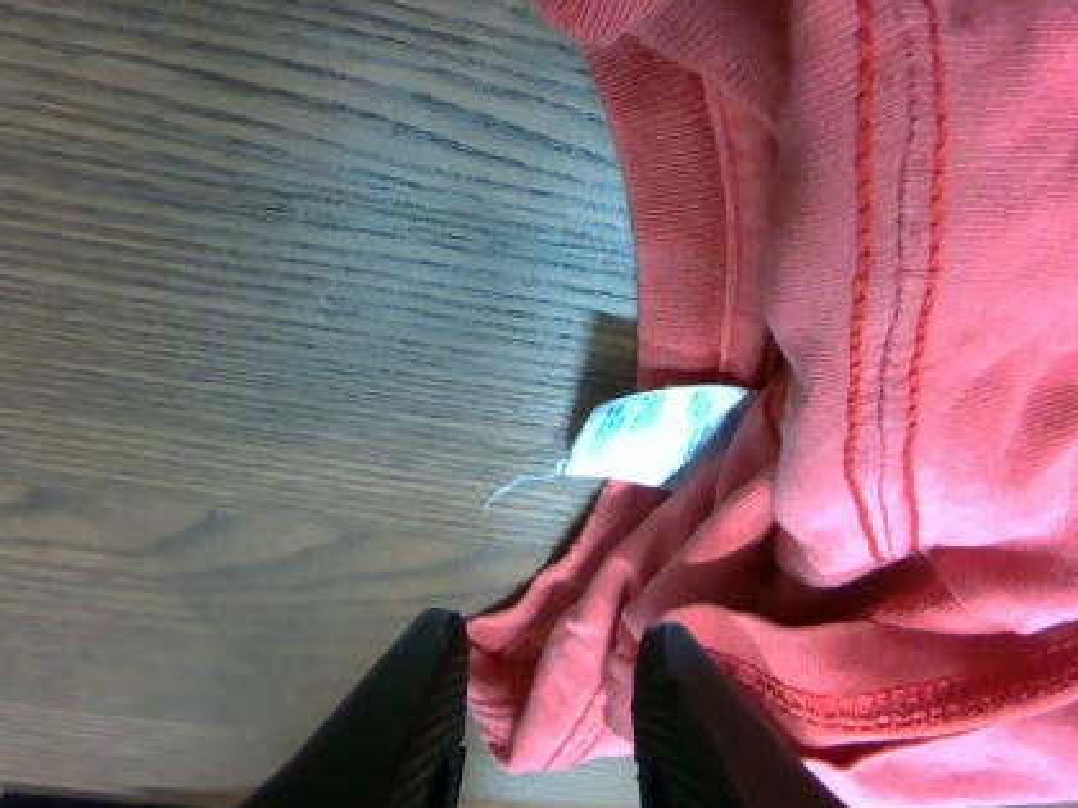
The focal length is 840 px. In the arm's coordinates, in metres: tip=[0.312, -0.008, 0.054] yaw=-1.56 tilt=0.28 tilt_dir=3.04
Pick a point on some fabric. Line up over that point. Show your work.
Fabric: at (992, 111)
Where the gripper would land: (566, 307)
Offset right in the image ≈ 0.048 m
Offset up in the image ≈ 0.047 m
Image right, in the arm's axes = (cos(yaw), sin(yaw)) = (cos(-1.56), sin(-1.56)) = (0.011, -1.000)
Image up, in the arm's axes = (-sin(yaw), cos(yaw)) = (1.000, 0.011)
Move = offset right * image right + offset up * image up = 0.048 * (0.011, -1.000) + 0.047 * (1.000, 0.011) = (0.048, -0.047) m
Target = tip + move = (0.312, -0.008) + (0.048, -0.047) = (0.360, -0.055) m
Length of the move = sqrt(0.048^2 + (-0.047)^2) = 0.067 m
Lined up already (within 0.02 m)? 0.067 >= 0.02, so no
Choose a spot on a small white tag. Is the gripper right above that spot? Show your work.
Small white tag: at (660, 429)
Where the gripper would land: (566, 307)
Offset right in the image ≈ 0.019 m
Offset up in the image ≈ -0.025 m
Image right, in the arm's axes = (cos(yaw), sin(yaw)) = (cos(-1.56), sin(-1.56)) = (0.011, -1.000)
Image up, in the arm's axes = (-sin(yaw), cos(yaw)) = (1.000, 0.011)
Move = offset right * image right + offset up * image up = 0.019 * (0.011, -1.000) + (-0.025) * (1.000, 0.011) = (-0.025, -0.019) m
Target = tip + move = (0.312, -0.008) + (-0.025, -0.019) = (0.287, -0.027) m
Length of the move = sqrt((-0.025)^2 + (-0.019)^2) = 0.031 m
Lined up (within 0.02 m)? 0.031 >= 0.02, so no
